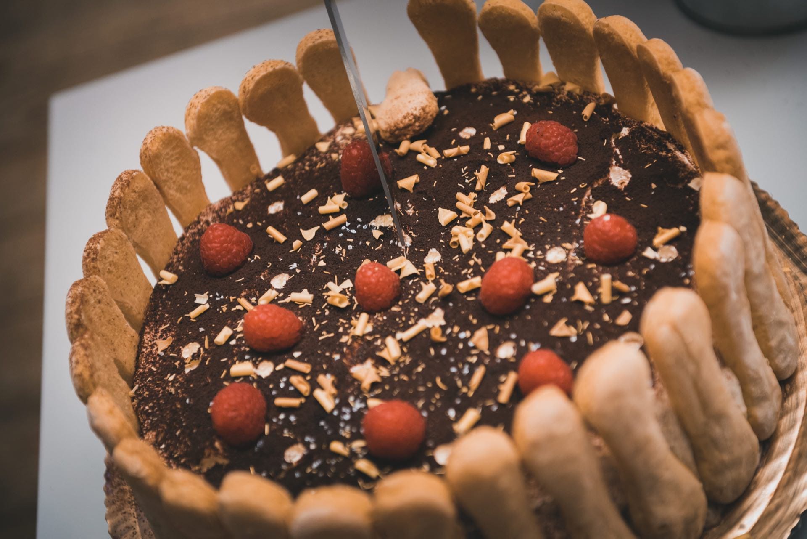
Question: In the actual world, the chocolate cake located at x=336, y=258 is how far from the ladyfinger biscuit located at x=734, y=322?
Answer: Roughly 6.2 in.

Question: Measure longest side of the chocolate cake located at x=336, y=258.
Answer: Roughly 9.0 in.

Question: Depth-wise, the red raspberry located at x=394, y=430 or the chocolate cake located at x=336, y=258: which comes first?
Answer: The red raspberry.

Question: Determine the physical width of the red raspberry located at x=394, y=430.
Answer: Roughly 0.8 in.

Question: How far is the ladyfinger biscuit located at x=734, y=322 from me, looking through this camera?
Answer: Roughly 14.8 in.

